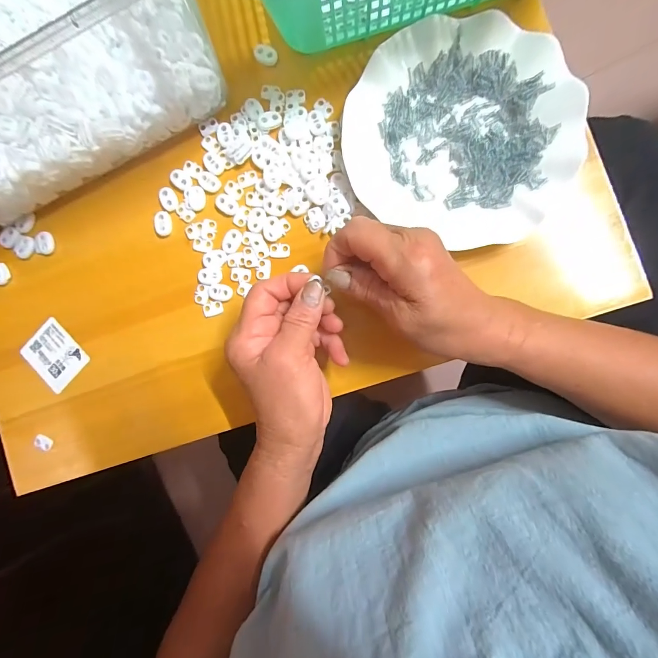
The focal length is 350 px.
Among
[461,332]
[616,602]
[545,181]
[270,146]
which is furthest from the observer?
[270,146]

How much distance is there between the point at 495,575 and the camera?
17.3 cm

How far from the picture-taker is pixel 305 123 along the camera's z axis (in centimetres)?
31.6

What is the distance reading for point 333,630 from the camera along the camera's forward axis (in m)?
0.183

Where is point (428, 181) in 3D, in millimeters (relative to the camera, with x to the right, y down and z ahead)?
(85, -126, 303)

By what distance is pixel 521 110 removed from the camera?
289mm

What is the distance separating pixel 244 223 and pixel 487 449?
0.275 metres

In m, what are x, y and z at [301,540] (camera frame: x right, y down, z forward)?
(-0.017, 0.134, 0.225)

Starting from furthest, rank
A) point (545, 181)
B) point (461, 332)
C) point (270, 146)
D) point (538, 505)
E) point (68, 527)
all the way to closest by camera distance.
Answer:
point (68, 527) > point (270, 146) > point (545, 181) > point (461, 332) > point (538, 505)

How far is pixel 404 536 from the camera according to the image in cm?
20.1

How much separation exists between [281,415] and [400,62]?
30.0 centimetres

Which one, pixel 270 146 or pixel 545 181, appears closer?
pixel 545 181

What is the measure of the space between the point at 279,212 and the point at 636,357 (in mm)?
289

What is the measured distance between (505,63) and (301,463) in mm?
353

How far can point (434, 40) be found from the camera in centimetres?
29.1

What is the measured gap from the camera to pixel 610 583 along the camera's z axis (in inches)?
6.02

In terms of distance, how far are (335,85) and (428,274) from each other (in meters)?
0.227

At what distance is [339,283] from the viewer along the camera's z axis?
246 millimetres

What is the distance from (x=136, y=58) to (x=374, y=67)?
19.6cm

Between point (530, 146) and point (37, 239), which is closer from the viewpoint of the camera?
point (530, 146)

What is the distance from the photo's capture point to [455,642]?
16.1 cm

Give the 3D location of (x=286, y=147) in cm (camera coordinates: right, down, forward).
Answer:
(-3.8, -16.2, 31.7)

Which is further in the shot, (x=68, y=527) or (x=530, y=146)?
(x=68, y=527)
